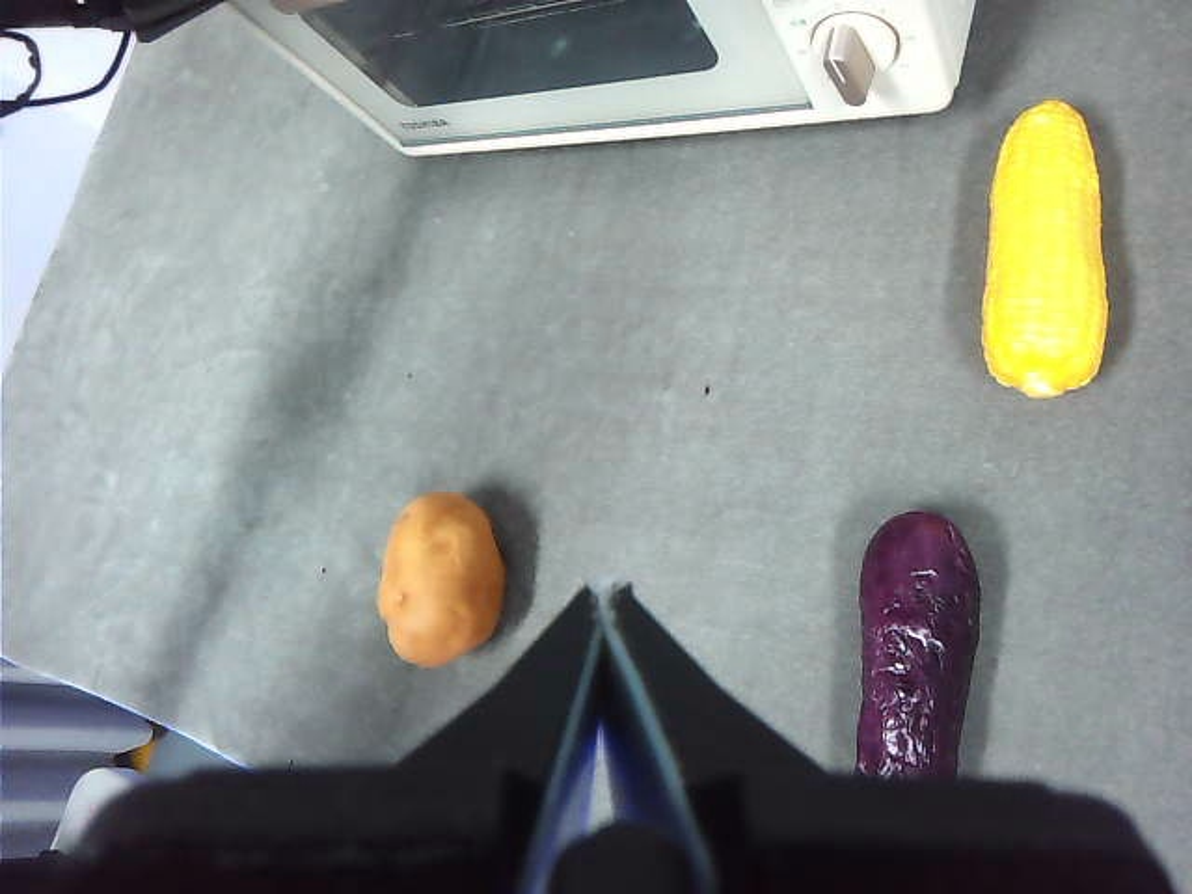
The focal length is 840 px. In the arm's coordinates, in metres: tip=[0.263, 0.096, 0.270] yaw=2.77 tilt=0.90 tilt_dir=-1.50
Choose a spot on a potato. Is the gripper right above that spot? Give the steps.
Potato: at (440, 595)
Going straight down, the gripper lands at: (887, 732)
Error right in the picture ≈ -0.207 m
Error up in the picture ≈ 0.071 m
Picture right, in the arm's axes = (cos(yaw), sin(yaw)) = (cos(2.77), sin(2.77)) = (-0.932, 0.363)
Picture up, in the arm's axes = (-sin(yaw), cos(yaw)) = (-0.363, -0.932)
Move = error right × picture right + error up × picture up = -0.207 × (-0.932, 0.363) + 0.071 × (-0.363, -0.932) = (0.167, -0.141) m
Goal = tip + move = (0.263, 0.096) + (0.167, -0.141) = (0.430, -0.045) m
Length of the move = √(0.167² + (-0.141)²) = 0.219 m
Lined up (within 0.02 m)? 0.219 ≥ 0.02, so no
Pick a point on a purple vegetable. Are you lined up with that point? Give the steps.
Purple vegetable: at (921, 595)
Going straight down, the gripper lands at: (887, 732)
Error right in the picture ≈ 0.020 m
Error up in the picture ≈ 0.048 m
Picture right, in the arm's axes = (cos(yaw), sin(yaw)) = (cos(2.77), sin(2.77)) = (-0.932, 0.363)
Picture up, in the arm's axes = (-sin(yaw), cos(yaw)) = (-0.363, -0.932)
Move = error right × picture right + error up × picture up = 0.020 × (-0.932, 0.363) + 0.048 × (-0.363, -0.932) = (-0.036, -0.037) m
Goal = tip + move = (0.263, 0.096) + (-0.036, -0.037) = (0.227, 0.059) m
Length of the move = √((-0.036)² + (-0.037)²) = 0.052 m
Lined up (within 0.02 m)? 0.052 ≥ 0.02, so no
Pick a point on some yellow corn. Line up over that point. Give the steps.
Yellow corn: at (1045, 315)
Going straight down, the gripper lands at: (887, 732)
Error right in the picture ≈ 0.081 m
Error up in the picture ≈ 0.150 m
Picture right, in the arm's axes = (cos(yaw), sin(yaw)) = (cos(2.77), sin(2.77)) = (-0.932, 0.363)
Picture up, in the arm's axes = (-sin(yaw), cos(yaw)) = (-0.363, -0.932)
Move = error right × picture right + error up × picture up = 0.081 × (-0.932, 0.363) + 0.150 × (-0.363, -0.932) = (-0.130, -0.110) m
Goal = tip + move = (0.263, 0.096) + (-0.130, -0.110) = (0.133, -0.014) m
Length of the move = √((-0.130)² + (-0.110)²) = 0.170 m
Already lined up (within 0.02 m)? 0.170 ≥ 0.02, so no
